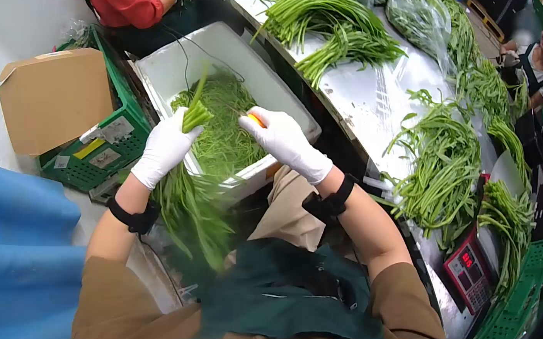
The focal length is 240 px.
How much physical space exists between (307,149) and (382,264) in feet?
0.743

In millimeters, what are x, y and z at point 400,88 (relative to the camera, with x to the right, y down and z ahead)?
(399, -223, 606)

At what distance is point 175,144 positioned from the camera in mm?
362

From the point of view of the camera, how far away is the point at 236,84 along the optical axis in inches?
44.01

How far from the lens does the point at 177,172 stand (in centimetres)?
44.0

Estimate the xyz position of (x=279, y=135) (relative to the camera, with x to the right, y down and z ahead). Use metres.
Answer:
(0.013, -0.054, 0.379)

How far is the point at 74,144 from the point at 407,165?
94.7 cm

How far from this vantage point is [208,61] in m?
1.039

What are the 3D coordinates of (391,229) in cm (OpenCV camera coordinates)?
(19.8, 10.0, 34.4)

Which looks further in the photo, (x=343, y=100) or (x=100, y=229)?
(x=343, y=100)

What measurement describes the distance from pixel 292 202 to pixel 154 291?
2.649ft

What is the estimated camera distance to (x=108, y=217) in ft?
1.060

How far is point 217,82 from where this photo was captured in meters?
1.132

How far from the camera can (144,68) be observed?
789 millimetres

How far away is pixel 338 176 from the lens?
14.42 inches

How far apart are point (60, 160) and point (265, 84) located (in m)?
0.785

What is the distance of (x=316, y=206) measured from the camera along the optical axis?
41.8 centimetres

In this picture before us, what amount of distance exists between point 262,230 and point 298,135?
27.2 cm

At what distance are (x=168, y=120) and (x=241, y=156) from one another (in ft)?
2.104
